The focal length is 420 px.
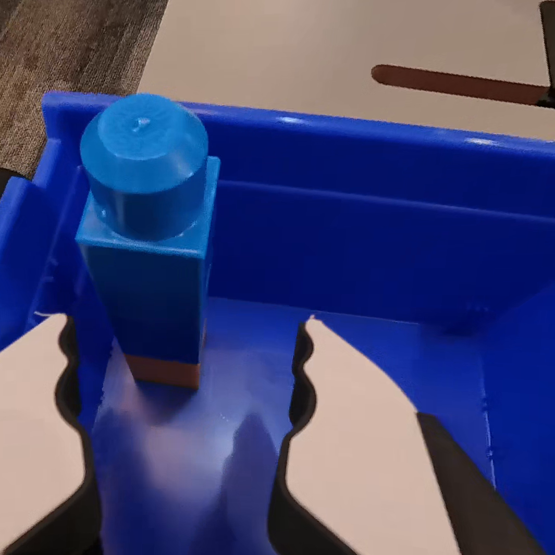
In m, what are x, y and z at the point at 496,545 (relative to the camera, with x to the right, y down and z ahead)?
(0.033, 0.042, 0.066)

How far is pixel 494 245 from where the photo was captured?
18.7 centimetres

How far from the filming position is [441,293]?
213 millimetres

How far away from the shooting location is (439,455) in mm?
82

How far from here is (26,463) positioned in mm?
63

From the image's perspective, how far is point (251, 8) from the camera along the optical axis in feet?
1.153

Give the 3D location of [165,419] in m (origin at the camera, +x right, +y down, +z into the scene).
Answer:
(-0.053, 0.067, 0.182)

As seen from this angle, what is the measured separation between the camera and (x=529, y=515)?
178 mm

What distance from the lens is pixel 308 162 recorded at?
15.5cm

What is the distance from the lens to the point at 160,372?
0.570 ft

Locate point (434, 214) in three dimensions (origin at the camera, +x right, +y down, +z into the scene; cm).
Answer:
(5.4, -2.0, 17.5)

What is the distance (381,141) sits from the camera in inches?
5.93

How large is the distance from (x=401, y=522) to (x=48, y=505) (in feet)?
0.187

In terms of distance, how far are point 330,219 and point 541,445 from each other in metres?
0.123
